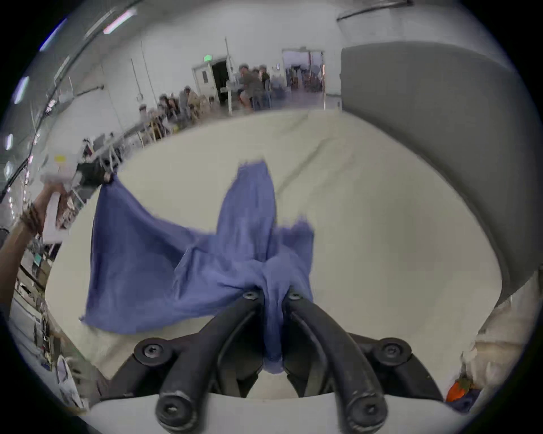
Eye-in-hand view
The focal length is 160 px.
(1) Please determine how far apart point (183, 102) and point (244, 79) are. [centimetres]
Solution: 176.3 cm
(2) Is point (152, 154) more remote from the camera than point (357, 87)? True or false?
Solution: True
(3) Based on this photo, what's the distance between point (390, 181) and point (326, 298), in centimetres?
Solution: 36.1 cm
(4) What's the range from the camera to point (244, 79), in centimetres?
Solution: 283.3 cm
(5) Based on this photo, what's the distance between point (152, 154) and point (366, 146), in centimetres?
Solution: 121.9 cm
(6) Depth to point (183, 102), please. [centimetres]
Solution: 317.8 cm
(7) Looking at this photo, what's the depth of point (326, 298), in centimetres?
Solution: 20.4 cm
(8) Tell me which of point (366, 146) and point (390, 181) is more distant from the lens.
Solution: Point (366, 146)
